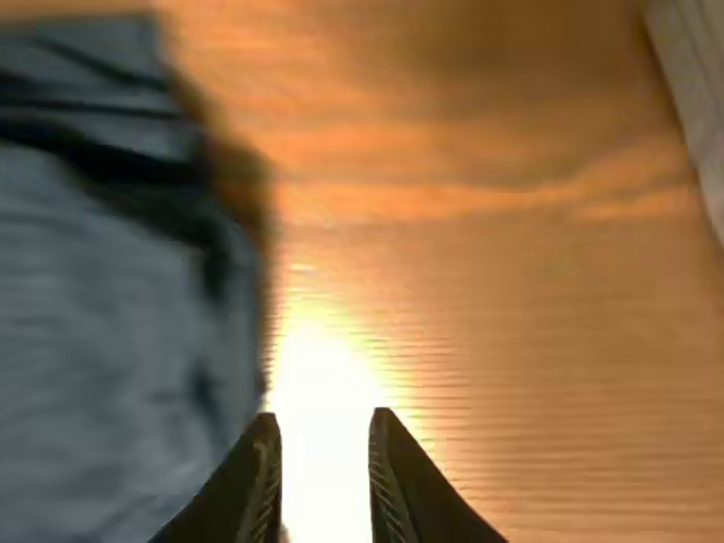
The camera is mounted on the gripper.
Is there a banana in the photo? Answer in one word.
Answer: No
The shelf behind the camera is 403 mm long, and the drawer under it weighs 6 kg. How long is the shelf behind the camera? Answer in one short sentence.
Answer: The shelf is 403 mm long.
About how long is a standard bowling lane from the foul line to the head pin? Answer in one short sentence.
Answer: It is about 18.3 metres, or 60 feet, long.
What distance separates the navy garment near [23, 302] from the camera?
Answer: It's about 248 millimeters away.
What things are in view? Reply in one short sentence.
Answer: There is dark fabric, a wooden surface, part of a pale object and two gripper fingers.
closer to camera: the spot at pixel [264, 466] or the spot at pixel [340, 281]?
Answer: That would be the spot at pixel [264, 466].
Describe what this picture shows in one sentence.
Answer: A blurry close view of a wooden surface with dark, bluish-grey fabric on the left, a pale object in the upper right corner and two dark gripper fingers at the bottom.
